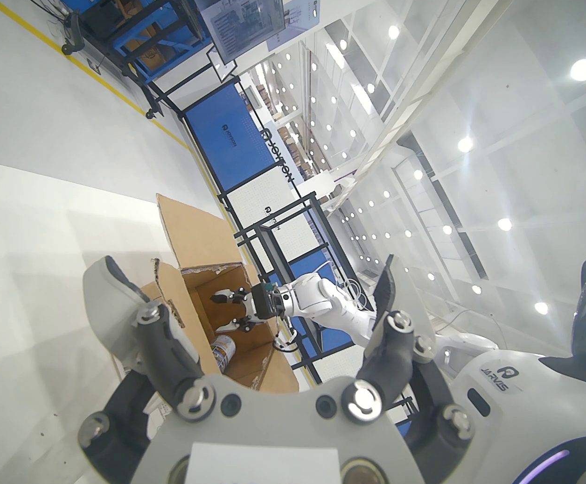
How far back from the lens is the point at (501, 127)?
345 cm

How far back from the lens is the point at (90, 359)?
28 cm

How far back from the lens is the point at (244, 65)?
319 cm

